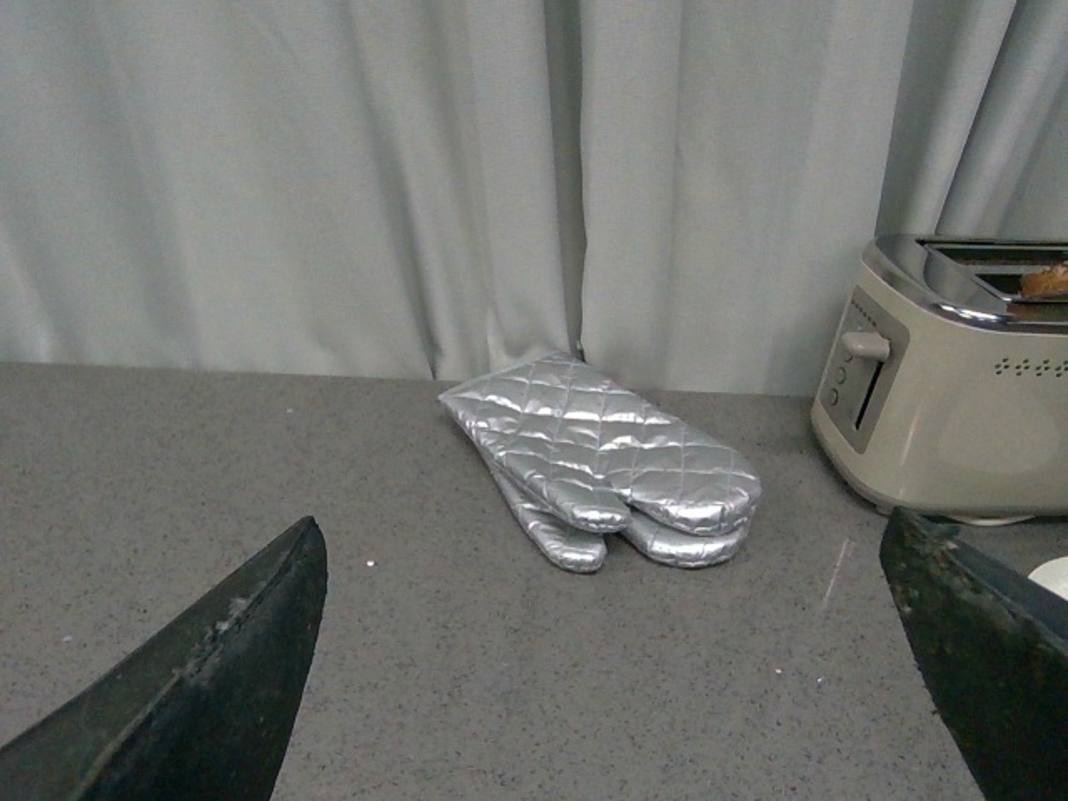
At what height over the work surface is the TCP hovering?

281 millimetres.

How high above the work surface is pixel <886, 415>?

92 millimetres.

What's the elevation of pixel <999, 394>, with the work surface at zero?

127 millimetres.

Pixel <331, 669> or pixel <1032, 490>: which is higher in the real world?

Pixel <1032, 490>.

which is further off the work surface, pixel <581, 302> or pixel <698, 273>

Pixel <698, 273>.

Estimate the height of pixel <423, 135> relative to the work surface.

242 millimetres.

